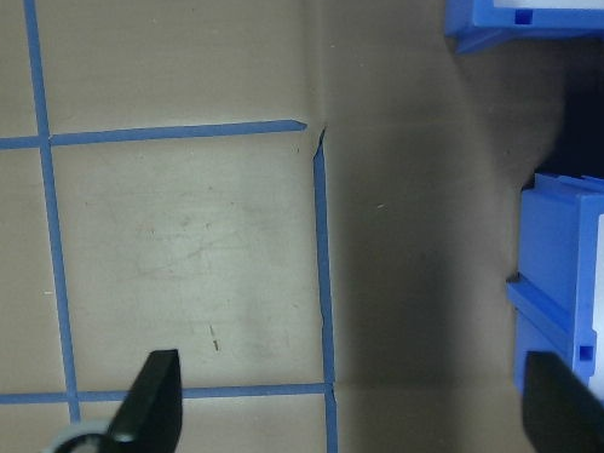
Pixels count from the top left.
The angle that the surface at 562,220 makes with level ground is 86°.
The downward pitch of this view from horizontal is 78°.
